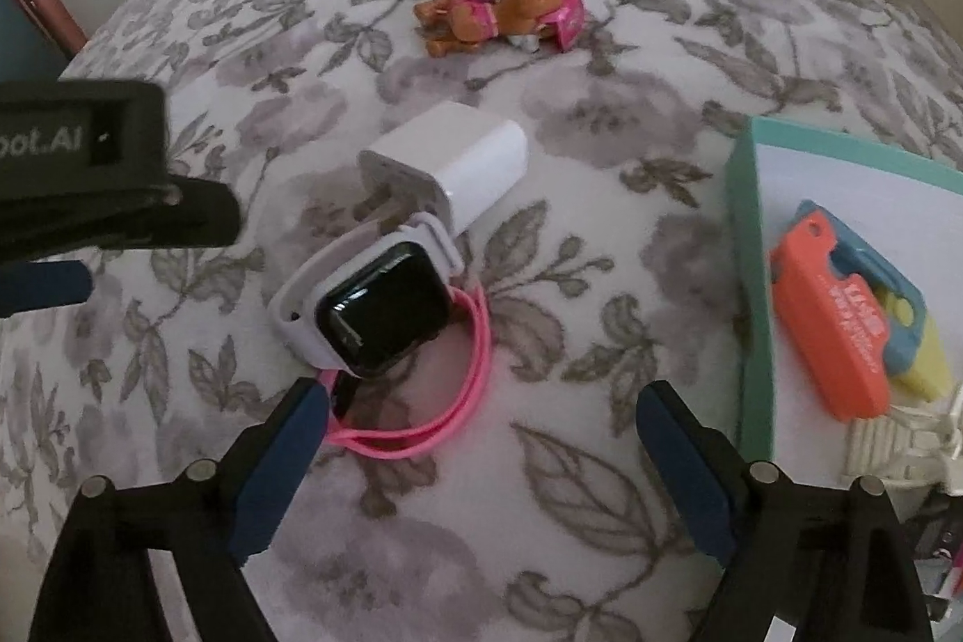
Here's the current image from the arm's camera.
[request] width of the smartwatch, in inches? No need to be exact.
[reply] 2 inches
